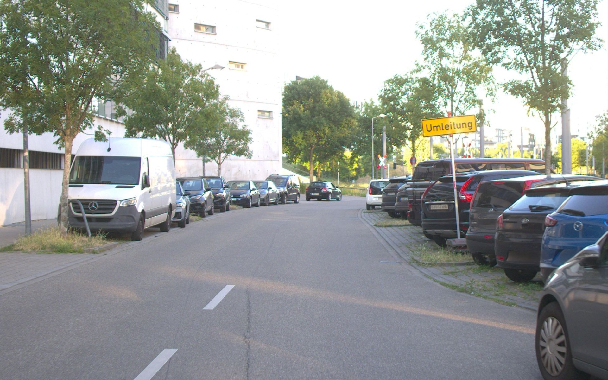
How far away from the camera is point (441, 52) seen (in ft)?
118

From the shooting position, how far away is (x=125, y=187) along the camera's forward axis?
26095mm

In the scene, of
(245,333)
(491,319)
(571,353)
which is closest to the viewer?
(571,353)

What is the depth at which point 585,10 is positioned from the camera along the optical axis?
21.0 m

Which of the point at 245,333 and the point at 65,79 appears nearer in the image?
the point at 245,333

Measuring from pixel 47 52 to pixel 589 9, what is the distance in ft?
35.7

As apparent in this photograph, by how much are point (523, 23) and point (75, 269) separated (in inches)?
390

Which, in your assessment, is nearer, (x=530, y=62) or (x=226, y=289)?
(x=226, y=289)

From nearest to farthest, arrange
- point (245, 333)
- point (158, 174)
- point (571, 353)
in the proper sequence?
1. point (571, 353)
2. point (245, 333)
3. point (158, 174)

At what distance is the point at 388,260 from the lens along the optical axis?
69.8 ft

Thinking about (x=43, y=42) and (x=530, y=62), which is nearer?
(x=530, y=62)

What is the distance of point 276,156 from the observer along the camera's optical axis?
76.6 m

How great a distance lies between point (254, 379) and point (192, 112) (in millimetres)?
29685

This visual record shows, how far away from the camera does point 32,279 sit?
16.2m

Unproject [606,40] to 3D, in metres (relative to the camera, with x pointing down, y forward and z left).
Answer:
(-2.96, 22.10, -6.20)

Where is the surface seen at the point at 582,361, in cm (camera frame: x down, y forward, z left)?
(118, 733, -189)

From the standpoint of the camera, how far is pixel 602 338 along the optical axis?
7097mm

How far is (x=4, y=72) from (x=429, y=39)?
1695cm

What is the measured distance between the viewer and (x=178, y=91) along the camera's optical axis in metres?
37.6

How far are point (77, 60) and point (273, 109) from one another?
180ft

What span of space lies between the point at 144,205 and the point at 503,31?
9.51 m

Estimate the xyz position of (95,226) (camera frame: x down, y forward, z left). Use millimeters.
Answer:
(949, 25485, 4858)

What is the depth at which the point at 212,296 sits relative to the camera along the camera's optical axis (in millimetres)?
14224
